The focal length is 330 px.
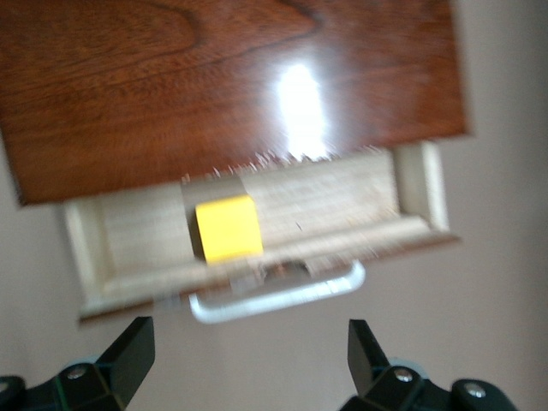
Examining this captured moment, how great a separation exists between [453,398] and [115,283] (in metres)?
0.273

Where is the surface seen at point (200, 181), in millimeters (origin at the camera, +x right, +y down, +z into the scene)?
(-75, -25, 330)

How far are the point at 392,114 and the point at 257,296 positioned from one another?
200 millimetres

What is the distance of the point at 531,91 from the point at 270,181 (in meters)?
0.486

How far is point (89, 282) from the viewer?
0.269 metres

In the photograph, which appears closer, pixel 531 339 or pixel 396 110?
pixel 396 110

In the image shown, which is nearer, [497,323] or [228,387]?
[228,387]

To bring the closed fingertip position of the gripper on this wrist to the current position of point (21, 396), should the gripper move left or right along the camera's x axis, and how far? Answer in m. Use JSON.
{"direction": "left", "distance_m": 0.066}

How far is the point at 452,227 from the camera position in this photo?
518 millimetres

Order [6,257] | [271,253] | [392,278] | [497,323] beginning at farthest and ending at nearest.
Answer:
[497,323] → [392,278] → [6,257] → [271,253]

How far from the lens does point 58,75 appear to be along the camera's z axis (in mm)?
226

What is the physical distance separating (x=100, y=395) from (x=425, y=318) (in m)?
0.525

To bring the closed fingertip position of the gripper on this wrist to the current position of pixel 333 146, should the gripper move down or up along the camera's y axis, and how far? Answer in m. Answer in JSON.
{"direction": "up", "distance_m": 0.106}

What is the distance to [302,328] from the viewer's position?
48.4 centimetres

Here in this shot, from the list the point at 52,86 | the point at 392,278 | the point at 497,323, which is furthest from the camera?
the point at 497,323

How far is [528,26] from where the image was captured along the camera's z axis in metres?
0.520

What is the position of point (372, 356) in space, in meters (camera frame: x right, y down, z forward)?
(0.034, 0.053, 0.117)

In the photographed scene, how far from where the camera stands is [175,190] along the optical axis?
0.326 meters

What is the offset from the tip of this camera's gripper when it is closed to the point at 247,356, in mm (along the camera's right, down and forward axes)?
(-30, 155, 309)

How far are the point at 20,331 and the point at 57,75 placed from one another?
363mm

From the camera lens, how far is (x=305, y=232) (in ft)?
1.141

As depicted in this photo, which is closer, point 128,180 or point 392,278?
point 128,180

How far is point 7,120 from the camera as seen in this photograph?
22.3 centimetres

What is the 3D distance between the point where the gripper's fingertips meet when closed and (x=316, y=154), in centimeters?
14.3

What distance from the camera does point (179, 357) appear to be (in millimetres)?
457

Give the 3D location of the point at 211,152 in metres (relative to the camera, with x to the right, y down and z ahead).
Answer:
(-0.048, -0.040, 0.244)

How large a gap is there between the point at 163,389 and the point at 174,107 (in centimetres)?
39.9
